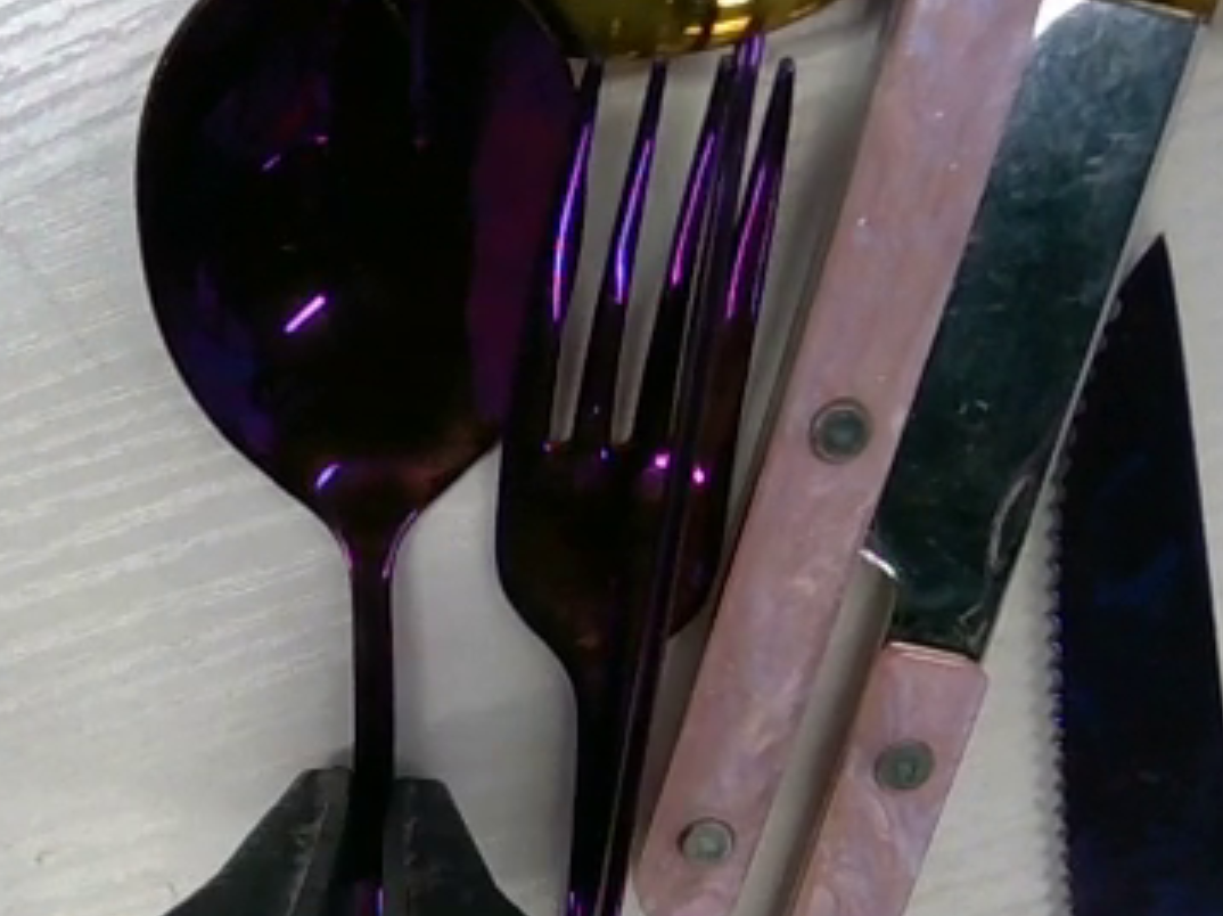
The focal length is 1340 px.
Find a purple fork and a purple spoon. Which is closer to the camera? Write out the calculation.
Purple fork: at (609, 548), depth ≈ 13.4 cm
Purple spoon: at (356, 121), depth ≈ 11.3 cm
Depths: 11.3 < 13.4
Closer: purple spoon
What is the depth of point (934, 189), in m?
0.120
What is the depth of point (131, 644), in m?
0.142
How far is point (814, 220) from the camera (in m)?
0.123
